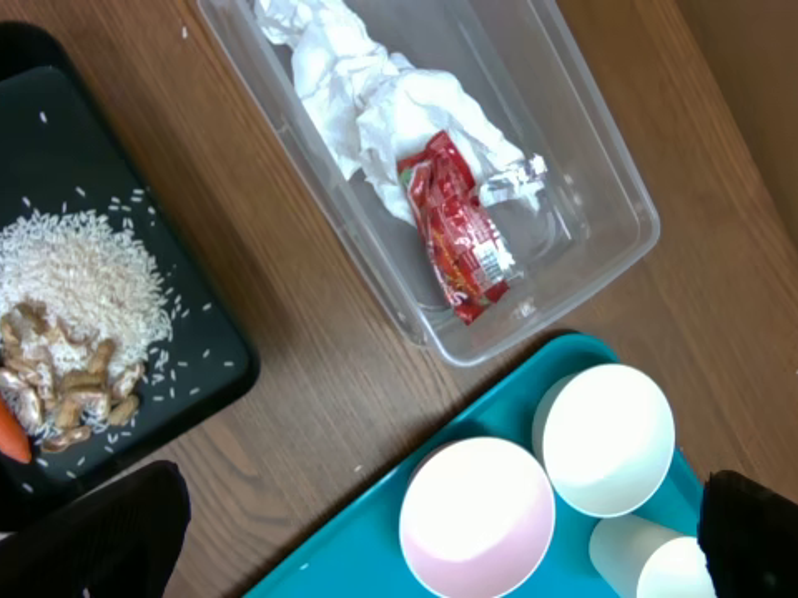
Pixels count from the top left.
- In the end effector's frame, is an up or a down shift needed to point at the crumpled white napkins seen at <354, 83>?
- up
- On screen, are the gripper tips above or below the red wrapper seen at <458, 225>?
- below
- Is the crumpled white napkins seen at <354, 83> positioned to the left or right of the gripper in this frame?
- left
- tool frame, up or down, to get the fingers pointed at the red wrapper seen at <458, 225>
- down
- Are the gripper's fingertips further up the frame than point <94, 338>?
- no
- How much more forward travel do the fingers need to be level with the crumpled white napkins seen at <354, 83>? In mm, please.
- about 331mm
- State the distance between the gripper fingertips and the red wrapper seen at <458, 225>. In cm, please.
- about 31.7cm
